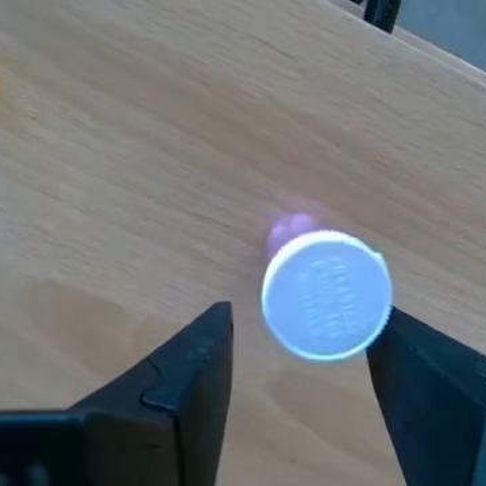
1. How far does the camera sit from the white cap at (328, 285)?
0.088 metres
